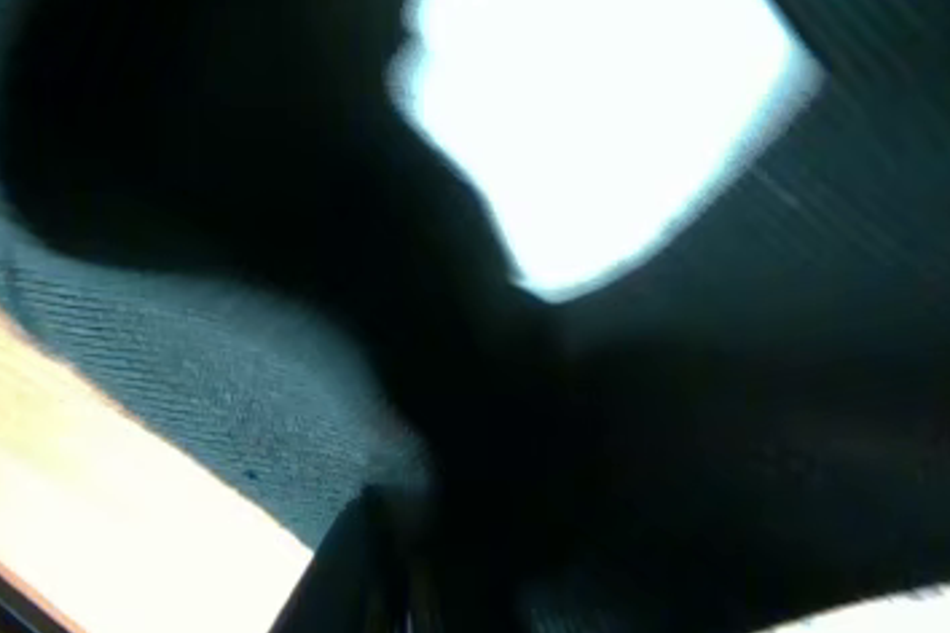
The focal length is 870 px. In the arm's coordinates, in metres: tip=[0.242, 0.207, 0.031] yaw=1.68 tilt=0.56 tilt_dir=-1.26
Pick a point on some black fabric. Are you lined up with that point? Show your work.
Black fabric: at (905, 390)
Spot straight below the gripper: (541, 352)
Gap right in the image ≈ 0.044 m
Gap up in the image ≈ 0.012 m, after correcting for the viewing angle (in raw pixels, the point is below the landing spot)
Image right, in the arm's axes = (cos(yaw), sin(yaw)) = (cos(1.68), sin(1.68)) = (-0.109, 0.994)
Image up, in the arm's axes = (-sin(yaw), cos(yaw)) = (-0.994, -0.109)
Move = gap right · image right + gap up · image up = 0.044 · (-0.109, 0.994) + 0.012 · (-0.994, -0.109) = (-0.017, 0.042) m
New position = tip + move = (0.242, 0.207) + (-0.017, 0.042) = (0.225, 0.249) m
Distance to move = √((-0.017)² + 0.042²) = 0.045 m
Lined up (within 0.02 m)? 0.045 ≥ 0.02, so no
